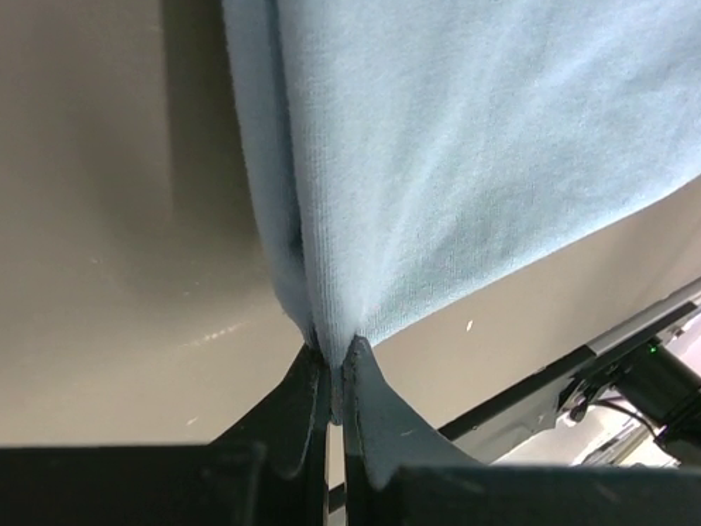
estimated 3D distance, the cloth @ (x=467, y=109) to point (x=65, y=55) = 9 centimeters.
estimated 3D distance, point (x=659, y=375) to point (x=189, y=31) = 54 centimeters.
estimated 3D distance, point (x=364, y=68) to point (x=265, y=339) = 9 centimeters.
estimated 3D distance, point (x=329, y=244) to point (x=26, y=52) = 7 centimeters.
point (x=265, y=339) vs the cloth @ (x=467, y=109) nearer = The cloth @ (x=467, y=109).
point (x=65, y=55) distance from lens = 9 centimeters.
